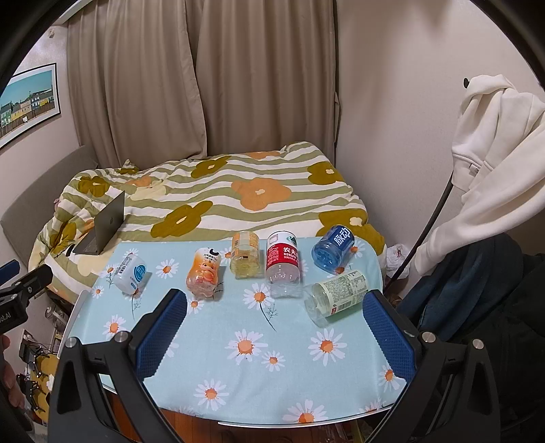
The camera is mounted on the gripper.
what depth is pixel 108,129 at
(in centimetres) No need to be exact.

119 cm

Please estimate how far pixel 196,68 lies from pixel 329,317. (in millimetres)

1583 mm

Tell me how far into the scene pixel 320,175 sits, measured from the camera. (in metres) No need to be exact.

1.10 m

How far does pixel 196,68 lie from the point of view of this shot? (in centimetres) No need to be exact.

104 cm

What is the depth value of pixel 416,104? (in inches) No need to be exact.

22 in

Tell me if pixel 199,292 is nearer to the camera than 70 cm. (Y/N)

Y

